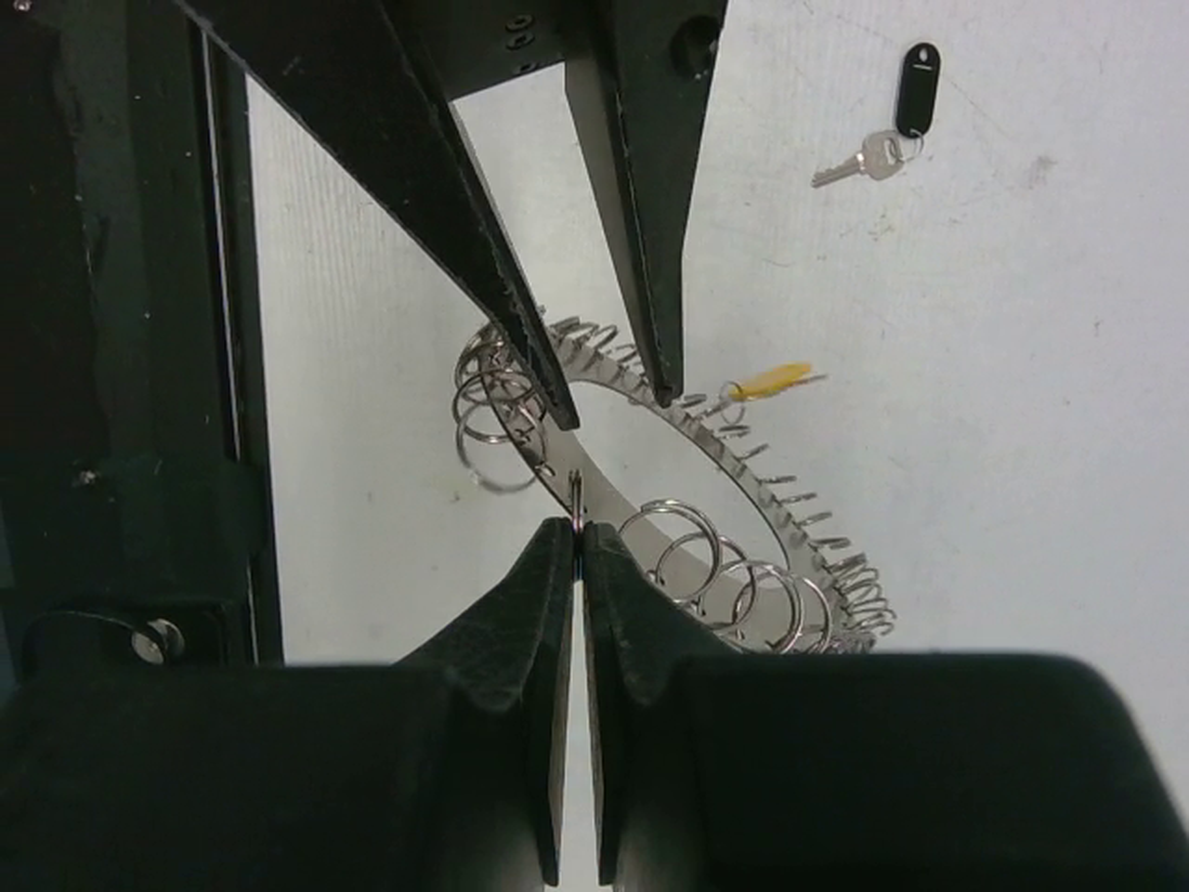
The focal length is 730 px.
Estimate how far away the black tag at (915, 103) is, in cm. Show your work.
Actual span ≈ 4.9 cm
Edges: (911, 137), (925, 43)
Span in the image = √((925 − 911)² + (137 − 43)²) = 95 px
Distance = focal length × actual span / span in the image = 730 × 4.9 / 95 = 37.7 cm
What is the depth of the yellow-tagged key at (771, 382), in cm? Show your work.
Actual span ≈ 5.1 cm
Edges: (732, 399), (811, 366)
Span in the image = √((811 − 732)² + (399 − 366)²) = 86 px
Distance = focal length × actual span / span in the image = 730 × 5.1 / 86 = 43.3 cm
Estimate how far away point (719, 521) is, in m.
0.453
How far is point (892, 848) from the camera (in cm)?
2.9
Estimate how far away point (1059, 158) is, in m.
0.416
